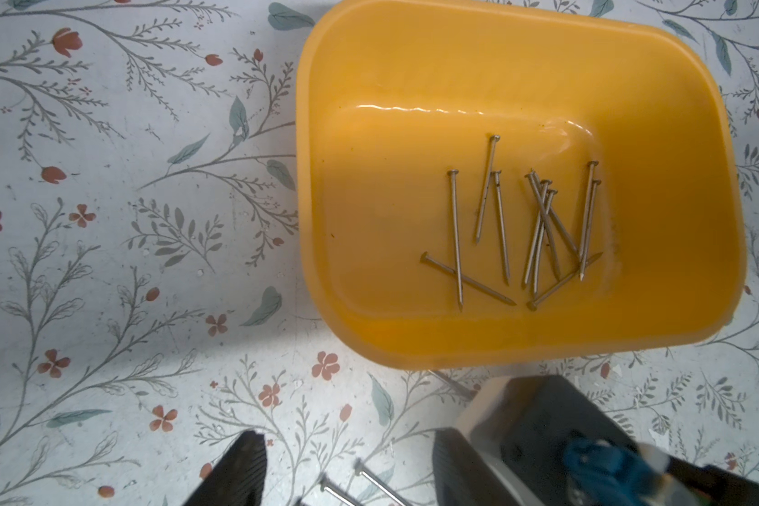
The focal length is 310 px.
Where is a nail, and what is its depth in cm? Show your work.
Position in the image: (493, 141)
Edge pixels: (474, 238), (495, 135)
Apparent span = √((495 − 474)² + (238 − 135)²) = 105 px
Real span ≈ 7.2 cm
Depth = focal length × real span ÷ apparent span = 310 × 7.2 ÷ 105 = 21.3 cm
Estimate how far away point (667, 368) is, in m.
0.23
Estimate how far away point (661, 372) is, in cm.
22.9
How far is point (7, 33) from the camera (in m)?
0.17
